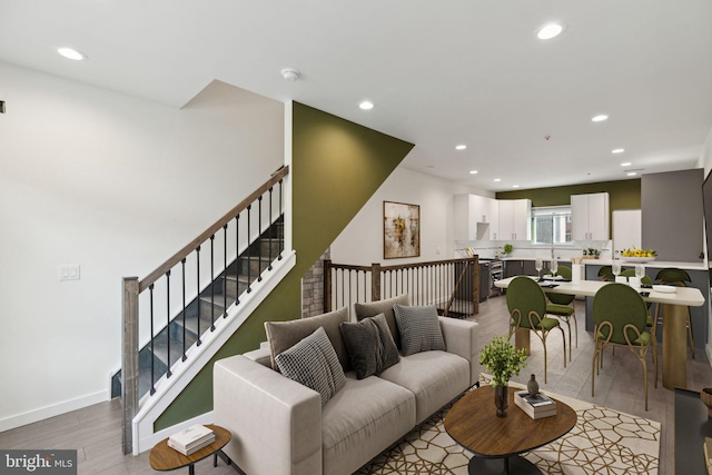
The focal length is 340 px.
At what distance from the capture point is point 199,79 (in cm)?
289

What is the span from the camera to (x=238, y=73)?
2777 mm

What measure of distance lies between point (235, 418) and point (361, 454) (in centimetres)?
78

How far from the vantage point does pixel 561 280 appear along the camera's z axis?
4270mm

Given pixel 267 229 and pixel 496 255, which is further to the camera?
pixel 496 255

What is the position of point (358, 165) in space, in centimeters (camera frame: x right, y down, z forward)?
(3, -86, 401)

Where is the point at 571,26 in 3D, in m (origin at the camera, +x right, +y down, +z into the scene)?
(1.35, -1.32, 2.12)

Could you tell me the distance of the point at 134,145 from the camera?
10.7 ft

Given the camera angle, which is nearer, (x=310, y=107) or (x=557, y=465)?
(x=557, y=465)

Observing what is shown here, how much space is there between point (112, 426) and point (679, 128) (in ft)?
21.5

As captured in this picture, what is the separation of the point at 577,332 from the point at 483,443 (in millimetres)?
4347

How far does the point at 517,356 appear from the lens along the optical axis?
6.66ft

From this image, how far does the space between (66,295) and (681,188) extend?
8.83m

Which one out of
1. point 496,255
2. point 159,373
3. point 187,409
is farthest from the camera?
point 496,255

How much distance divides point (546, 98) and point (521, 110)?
13.0 inches

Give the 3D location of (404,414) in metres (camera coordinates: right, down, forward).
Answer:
(0.32, 1.18, 2.26)

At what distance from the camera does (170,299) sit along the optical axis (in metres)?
3.61

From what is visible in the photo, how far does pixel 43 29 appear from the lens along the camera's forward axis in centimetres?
221

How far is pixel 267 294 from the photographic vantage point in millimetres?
3109

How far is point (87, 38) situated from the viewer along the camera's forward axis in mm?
2293

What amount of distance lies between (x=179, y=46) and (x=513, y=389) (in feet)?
11.0

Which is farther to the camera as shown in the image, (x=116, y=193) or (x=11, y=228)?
(x=116, y=193)

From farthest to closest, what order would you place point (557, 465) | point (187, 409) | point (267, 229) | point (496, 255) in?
1. point (496, 255)
2. point (267, 229)
3. point (187, 409)
4. point (557, 465)
